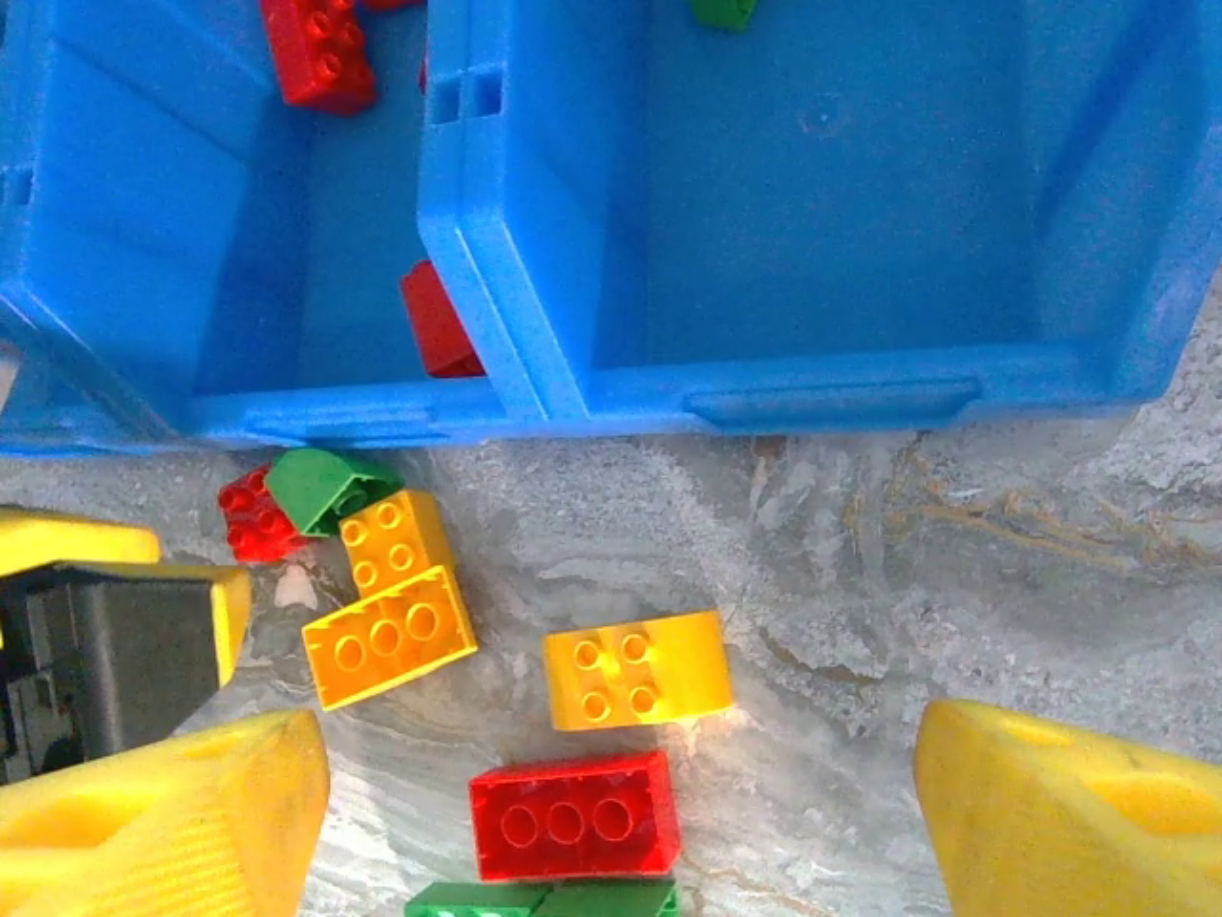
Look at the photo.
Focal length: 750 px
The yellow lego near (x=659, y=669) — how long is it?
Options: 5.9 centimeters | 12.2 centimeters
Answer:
5.9 centimeters
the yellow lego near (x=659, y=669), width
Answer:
3.0 centimeters
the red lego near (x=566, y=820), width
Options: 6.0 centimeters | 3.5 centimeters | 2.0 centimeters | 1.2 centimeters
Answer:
3.5 centimeters
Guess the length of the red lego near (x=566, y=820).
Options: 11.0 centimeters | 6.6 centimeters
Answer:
6.6 centimeters
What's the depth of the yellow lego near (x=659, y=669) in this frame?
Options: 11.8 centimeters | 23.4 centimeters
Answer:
23.4 centimeters
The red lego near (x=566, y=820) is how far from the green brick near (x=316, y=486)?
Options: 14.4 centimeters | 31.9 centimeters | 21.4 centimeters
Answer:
14.4 centimeters
